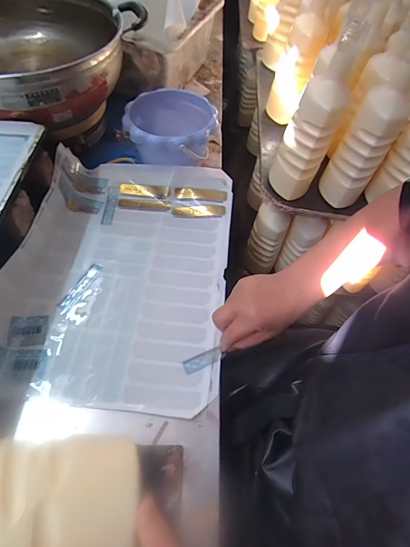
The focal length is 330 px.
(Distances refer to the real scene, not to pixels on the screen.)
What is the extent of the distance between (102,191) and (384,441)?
542mm

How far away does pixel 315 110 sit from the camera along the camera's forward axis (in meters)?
0.443

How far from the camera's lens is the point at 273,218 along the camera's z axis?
25.79 inches

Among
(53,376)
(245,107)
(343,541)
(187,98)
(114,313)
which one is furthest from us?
(245,107)

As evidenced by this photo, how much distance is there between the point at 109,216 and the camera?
56.4cm

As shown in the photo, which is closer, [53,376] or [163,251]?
[53,376]

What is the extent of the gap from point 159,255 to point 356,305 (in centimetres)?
29.7

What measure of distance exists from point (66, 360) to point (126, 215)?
25.9 cm

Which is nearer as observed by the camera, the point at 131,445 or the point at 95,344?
the point at 131,445

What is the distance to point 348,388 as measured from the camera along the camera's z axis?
0.261 metres

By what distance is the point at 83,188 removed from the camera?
0.587m

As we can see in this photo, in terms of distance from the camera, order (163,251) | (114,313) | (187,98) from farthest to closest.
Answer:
(187,98), (163,251), (114,313)

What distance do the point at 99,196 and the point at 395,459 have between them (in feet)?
1.800

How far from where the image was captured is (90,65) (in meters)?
0.487

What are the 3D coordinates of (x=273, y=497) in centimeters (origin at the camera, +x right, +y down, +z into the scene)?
(6.7, 21.9, 32.1)

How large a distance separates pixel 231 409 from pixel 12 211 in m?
0.381

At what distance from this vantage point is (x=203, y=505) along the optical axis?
0.346 m

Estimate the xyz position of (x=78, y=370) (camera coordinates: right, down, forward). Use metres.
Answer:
(-0.163, 0.125, 0.424)

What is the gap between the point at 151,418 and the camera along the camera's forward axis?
39.0 cm

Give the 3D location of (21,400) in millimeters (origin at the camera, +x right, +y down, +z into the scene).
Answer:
(-222, 153, 397)

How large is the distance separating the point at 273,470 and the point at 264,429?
0.137ft

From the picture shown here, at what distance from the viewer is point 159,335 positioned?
0.448 meters
